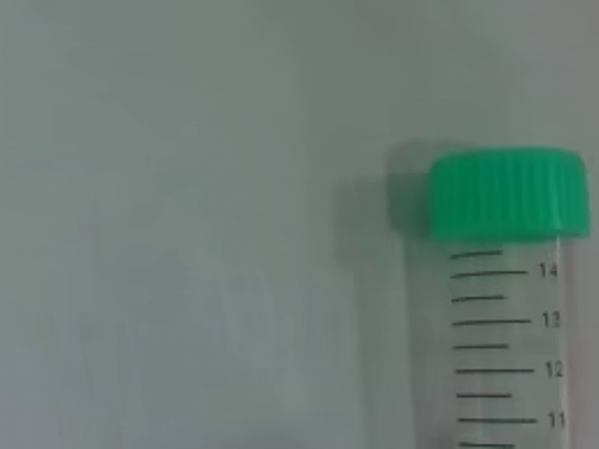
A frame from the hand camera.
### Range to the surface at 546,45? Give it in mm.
About 202 mm

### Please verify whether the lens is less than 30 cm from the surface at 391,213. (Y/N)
Y

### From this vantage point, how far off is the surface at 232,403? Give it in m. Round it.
About 0.17 m

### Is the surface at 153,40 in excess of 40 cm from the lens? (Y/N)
N

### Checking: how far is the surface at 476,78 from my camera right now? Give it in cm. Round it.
About 20 cm

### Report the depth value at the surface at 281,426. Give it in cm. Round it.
About 17 cm

